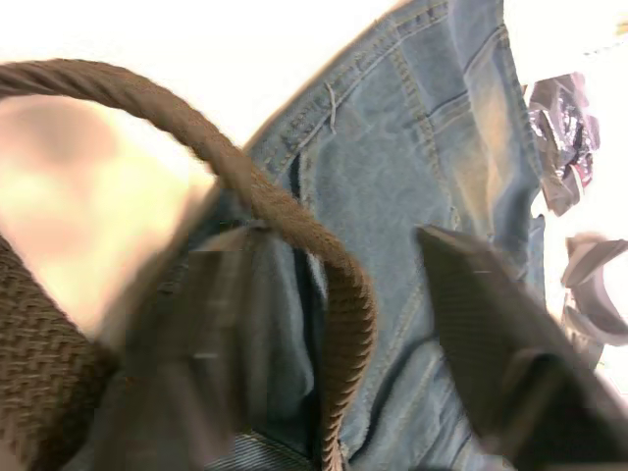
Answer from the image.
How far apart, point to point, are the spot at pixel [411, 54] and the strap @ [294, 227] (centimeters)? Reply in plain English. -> About 19.4 centimeters apart.
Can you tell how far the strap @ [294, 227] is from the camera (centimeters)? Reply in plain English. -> It's about 9.5 centimeters away.
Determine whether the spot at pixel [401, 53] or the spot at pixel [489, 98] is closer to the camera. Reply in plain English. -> The spot at pixel [401, 53] is the nearer one.
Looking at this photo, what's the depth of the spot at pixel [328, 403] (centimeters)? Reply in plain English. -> 15.7 centimeters, roughly.
